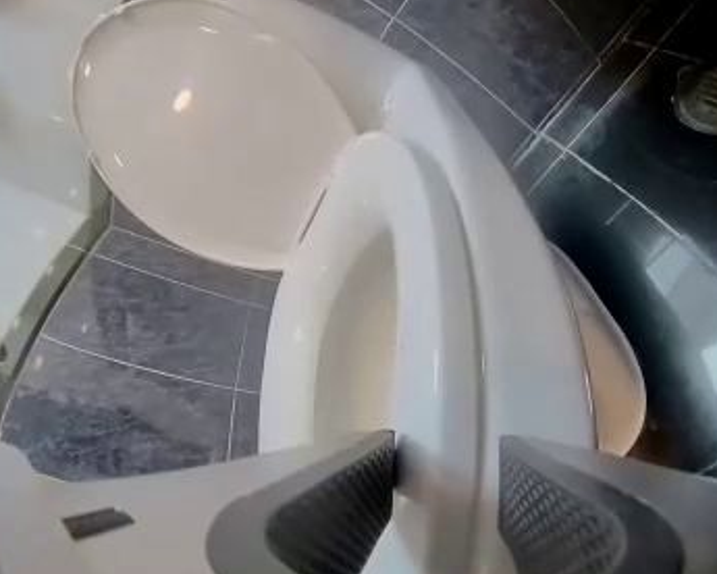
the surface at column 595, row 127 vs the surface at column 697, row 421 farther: surface at column 595, row 127
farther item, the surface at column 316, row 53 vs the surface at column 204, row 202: surface at column 204, row 202
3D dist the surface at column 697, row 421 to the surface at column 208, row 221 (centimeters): 72.7
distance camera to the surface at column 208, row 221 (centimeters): 47.6
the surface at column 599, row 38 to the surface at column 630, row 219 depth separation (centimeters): 5.8
